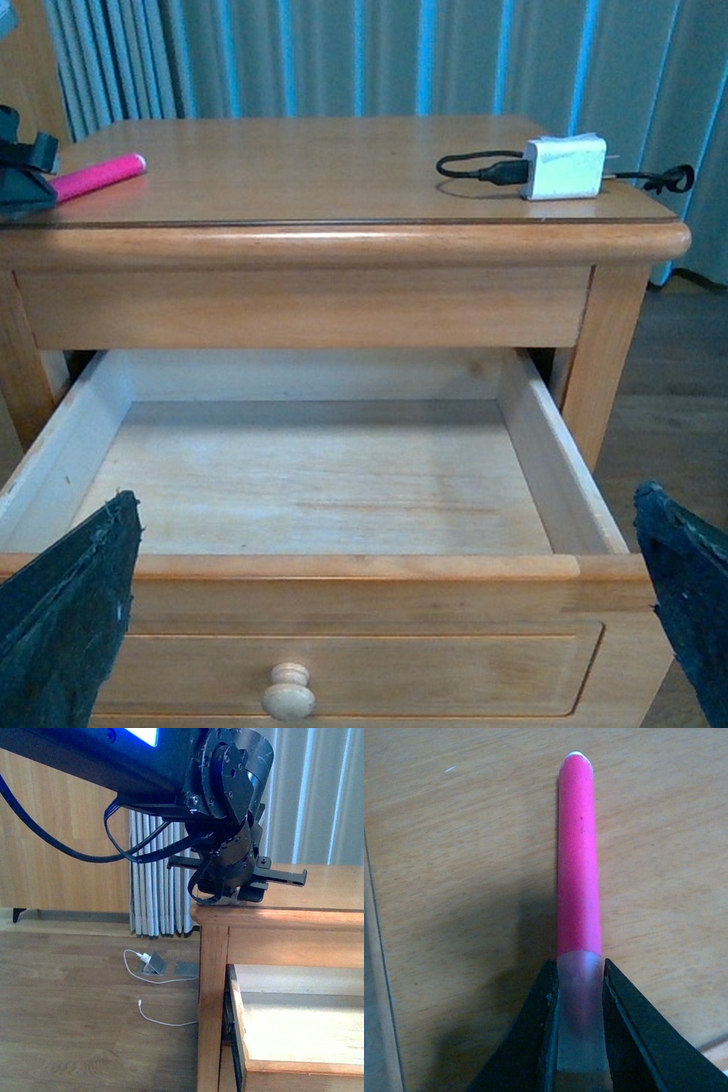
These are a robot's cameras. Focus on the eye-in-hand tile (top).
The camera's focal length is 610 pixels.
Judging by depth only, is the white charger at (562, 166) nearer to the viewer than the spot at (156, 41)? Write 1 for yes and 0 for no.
1

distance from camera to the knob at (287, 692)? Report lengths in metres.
around 0.277 metres

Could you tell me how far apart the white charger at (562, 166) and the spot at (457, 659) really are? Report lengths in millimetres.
around 301 millimetres

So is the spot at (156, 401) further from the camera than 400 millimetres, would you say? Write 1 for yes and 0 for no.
1

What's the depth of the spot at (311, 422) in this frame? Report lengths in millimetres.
around 518 millimetres

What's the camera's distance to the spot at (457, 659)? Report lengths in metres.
around 0.290 metres

